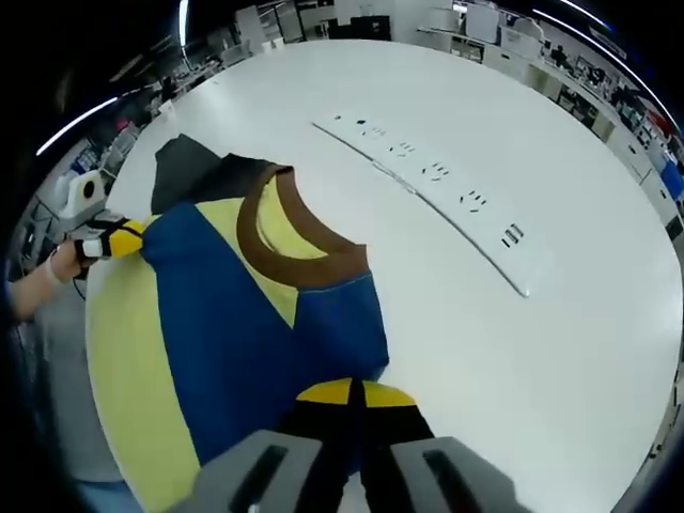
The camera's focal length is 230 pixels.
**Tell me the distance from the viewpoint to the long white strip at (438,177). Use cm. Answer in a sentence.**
The long white strip at (438,177) appears at a camera distance of 17.5 centimeters.

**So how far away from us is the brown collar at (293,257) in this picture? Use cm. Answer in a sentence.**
The scene depth at the brown collar at (293,257) is 15.4 centimeters.

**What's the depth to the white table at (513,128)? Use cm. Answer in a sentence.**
The picture puts the white table at (513,128) at a depth of 20.7 centimeters.

